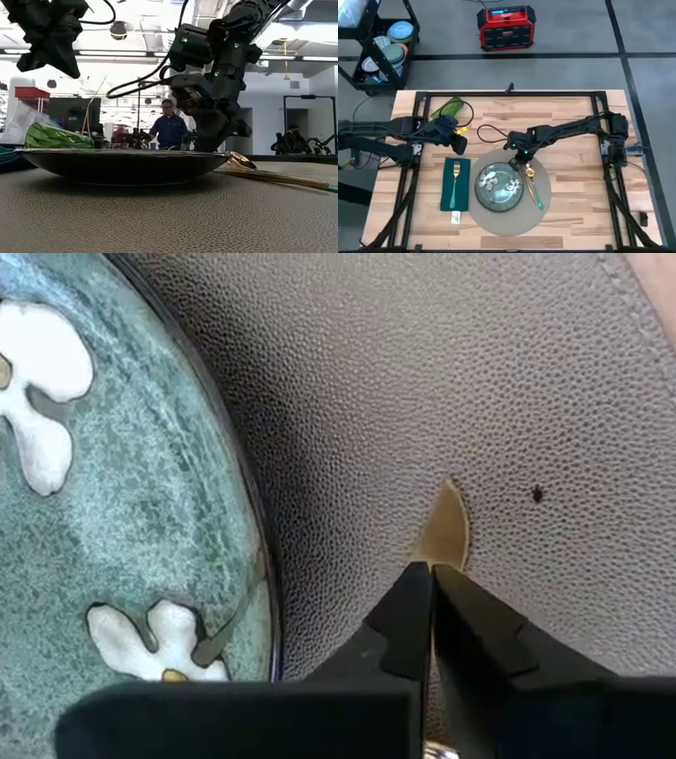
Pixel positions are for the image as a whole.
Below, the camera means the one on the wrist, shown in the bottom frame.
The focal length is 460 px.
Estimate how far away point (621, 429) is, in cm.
10.2
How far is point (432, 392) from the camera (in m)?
0.115
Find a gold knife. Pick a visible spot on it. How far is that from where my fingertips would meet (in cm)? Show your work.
Where the fingertips would meet: at (435, 584), depth ≈ 10.9 cm
Gold knife: at (444, 528), depth ≈ 12.1 cm
Ahead = object depth − fingertip depth = 12.1 − 10.9 = 1.2 cm
Right of the fingertips ≈ 0.4 cm
Down from the fingertips ≈ -1.3 cm
Total distance = √(ahead² + right² + down²) = √(1.2² + 0.4² + (-1.3)²) = 1.8 cm
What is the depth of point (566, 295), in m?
0.100
